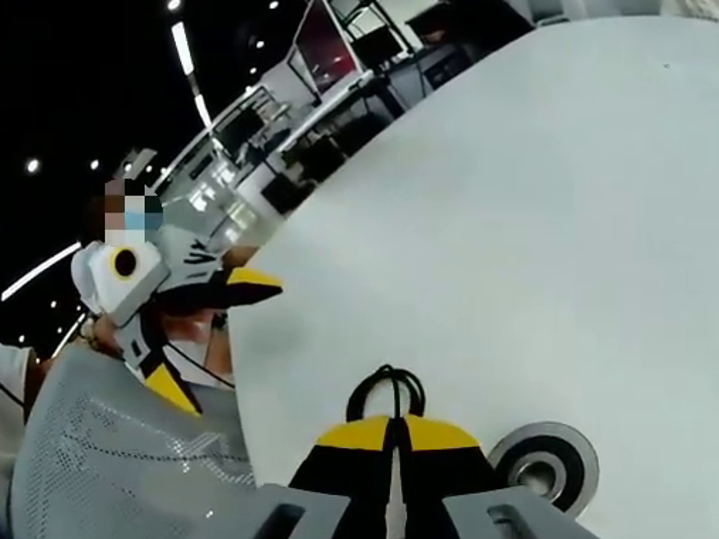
**Question:** Check whether the distance from the camera to the point at (204, 175) is below 19 ft.
[a] Yes [b] No
**Answer:** a

**Question:** how much further is the point at (433, 99) than the point at (518, 379) from the cam
[a] 1.3 ft [b] 0.7 ft
**Answer:** a

**Question:** Is the point at (226, 172) nearer the camera than the point at (423, 29), or is it the reverse?
[a] the point at (423, 29) [b] the point at (226, 172)
**Answer:** a

**Question:** Which is the more distant of the point at (453, 298) and the point at (155, 178)?
[a] the point at (453, 298) [b] the point at (155, 178)
**Answer:** b

